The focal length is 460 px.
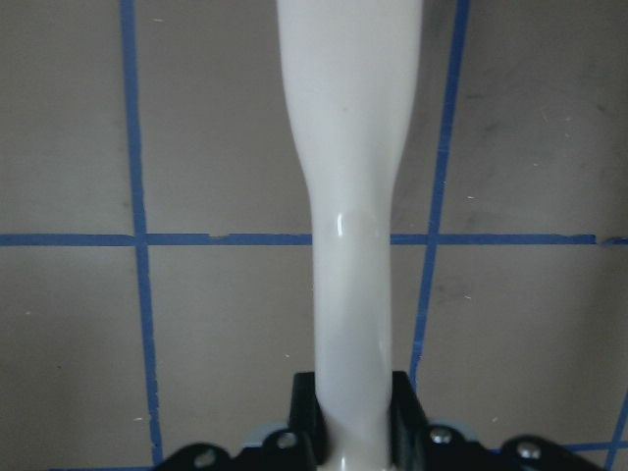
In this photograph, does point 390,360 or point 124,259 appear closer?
point 390,360

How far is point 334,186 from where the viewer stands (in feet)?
0.42

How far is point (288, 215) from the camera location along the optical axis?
0.38 metres

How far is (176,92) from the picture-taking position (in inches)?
13.21

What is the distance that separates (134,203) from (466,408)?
0.37 metres

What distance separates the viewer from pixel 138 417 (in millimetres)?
424

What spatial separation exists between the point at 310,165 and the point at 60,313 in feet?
1.11

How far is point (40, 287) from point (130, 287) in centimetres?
7.2

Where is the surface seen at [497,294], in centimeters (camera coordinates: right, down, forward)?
(16.7, 5.3, 41.9)

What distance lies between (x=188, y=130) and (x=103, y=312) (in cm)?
17.2

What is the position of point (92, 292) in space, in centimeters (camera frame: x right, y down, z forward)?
(-18.6, 4.6, 38.0)

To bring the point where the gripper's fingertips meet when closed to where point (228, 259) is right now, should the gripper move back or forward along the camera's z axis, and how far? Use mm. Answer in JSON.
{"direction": "forward", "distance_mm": 221}

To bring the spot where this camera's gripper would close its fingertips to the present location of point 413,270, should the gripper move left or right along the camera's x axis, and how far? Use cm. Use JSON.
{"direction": "right", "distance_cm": 7.4}

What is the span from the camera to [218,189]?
1.189 feet

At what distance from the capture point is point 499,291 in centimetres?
41.8

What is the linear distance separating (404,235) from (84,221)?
261mm

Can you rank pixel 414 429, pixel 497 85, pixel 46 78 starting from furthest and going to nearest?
pixel 497 85, pixel 46 78, pixel 414 429

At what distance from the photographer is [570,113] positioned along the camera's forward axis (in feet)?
1.22

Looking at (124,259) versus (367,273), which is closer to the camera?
(367,273)

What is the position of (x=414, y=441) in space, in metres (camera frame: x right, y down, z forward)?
(0.026, 0.053, 0.119)

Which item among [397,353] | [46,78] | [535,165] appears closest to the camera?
[46,78]

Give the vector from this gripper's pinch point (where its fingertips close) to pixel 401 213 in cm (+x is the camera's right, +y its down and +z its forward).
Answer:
(6.0, -7.8, 22.3)

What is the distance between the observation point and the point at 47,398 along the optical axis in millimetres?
408

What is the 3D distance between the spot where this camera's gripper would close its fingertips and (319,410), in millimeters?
27

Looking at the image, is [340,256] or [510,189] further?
[510,189]

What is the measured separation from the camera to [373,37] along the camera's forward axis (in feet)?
0.40

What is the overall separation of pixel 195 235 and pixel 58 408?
0.21m
